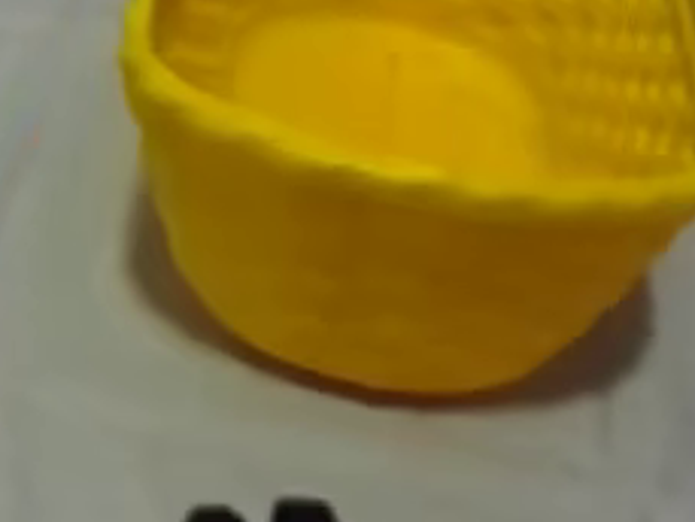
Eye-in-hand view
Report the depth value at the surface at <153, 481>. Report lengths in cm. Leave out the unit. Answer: 34.5
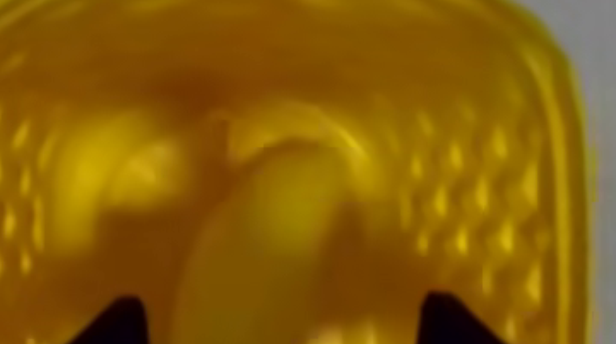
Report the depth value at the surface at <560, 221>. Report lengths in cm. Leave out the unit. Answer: 18.3
